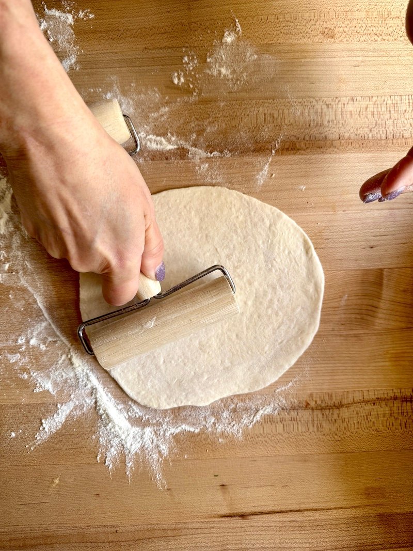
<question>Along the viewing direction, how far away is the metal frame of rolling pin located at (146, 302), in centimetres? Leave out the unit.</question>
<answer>43.9</answer>
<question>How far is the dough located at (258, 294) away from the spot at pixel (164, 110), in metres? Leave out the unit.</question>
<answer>0.164</answer>
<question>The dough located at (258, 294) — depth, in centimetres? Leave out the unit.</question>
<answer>45.9</answer>
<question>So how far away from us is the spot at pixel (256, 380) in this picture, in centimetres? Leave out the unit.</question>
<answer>45.8</answer>
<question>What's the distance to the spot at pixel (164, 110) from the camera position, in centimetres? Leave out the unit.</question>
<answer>47.4</answer>
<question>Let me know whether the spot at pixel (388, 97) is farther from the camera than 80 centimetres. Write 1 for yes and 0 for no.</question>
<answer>0</answer>
